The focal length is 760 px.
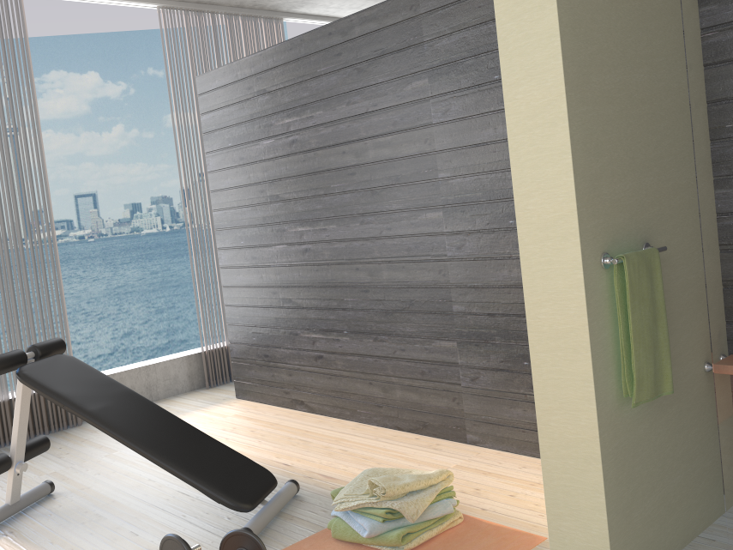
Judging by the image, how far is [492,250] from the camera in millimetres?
3375

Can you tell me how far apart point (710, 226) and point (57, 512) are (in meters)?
2.89

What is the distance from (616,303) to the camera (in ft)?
7.00

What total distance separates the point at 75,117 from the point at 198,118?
2931 centimetres

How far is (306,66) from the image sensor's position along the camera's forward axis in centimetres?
410

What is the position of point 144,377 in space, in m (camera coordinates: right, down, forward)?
(-1.53, 0.71, 5.23)

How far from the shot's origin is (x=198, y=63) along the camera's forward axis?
5.44 m

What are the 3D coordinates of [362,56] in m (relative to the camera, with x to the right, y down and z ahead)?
(-0.02, -1.09, 3.78)

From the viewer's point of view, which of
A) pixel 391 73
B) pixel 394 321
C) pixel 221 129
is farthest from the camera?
pixel 221 129

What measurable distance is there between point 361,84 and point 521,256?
1907mm

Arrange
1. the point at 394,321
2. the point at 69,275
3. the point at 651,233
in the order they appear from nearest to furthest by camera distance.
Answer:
the point at 651,233, the point at 394,321, the point at 69,275

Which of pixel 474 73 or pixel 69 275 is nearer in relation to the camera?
pixel 474 73

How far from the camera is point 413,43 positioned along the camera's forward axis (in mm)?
3525

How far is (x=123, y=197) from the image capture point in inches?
1284

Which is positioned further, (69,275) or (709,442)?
(69,275)

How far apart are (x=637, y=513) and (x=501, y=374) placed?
1.24 metres

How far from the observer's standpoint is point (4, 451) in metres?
4.42

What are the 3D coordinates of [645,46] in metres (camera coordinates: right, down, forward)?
(0.86, -0.70, 2.33)

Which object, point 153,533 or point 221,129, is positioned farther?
point 221,129

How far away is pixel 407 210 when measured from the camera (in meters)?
3.72

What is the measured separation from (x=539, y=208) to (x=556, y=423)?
0.62 m

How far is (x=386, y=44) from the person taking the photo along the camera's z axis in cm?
365

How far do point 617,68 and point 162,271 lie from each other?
3246 centimetres
